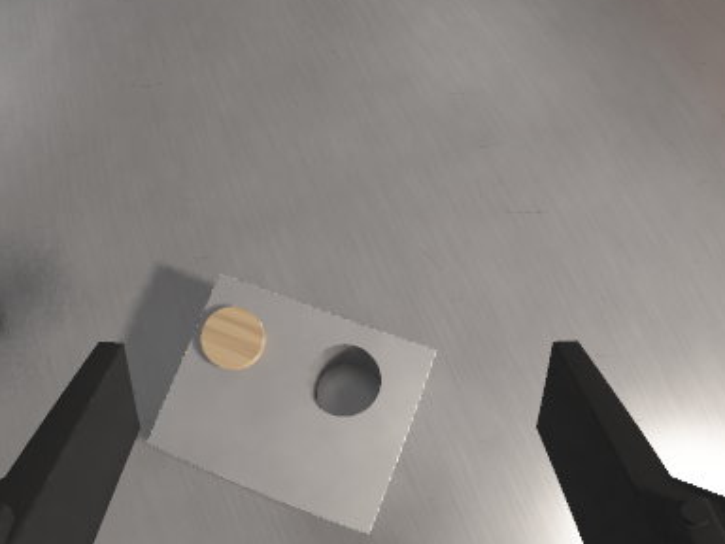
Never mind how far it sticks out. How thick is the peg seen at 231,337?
2.9 cm
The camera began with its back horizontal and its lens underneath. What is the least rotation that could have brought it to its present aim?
18°
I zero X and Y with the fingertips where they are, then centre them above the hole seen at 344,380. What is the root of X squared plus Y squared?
2.6 cm
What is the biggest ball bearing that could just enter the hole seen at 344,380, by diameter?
3.3 cm
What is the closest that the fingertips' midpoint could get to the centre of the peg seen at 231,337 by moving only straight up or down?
7.2 cm
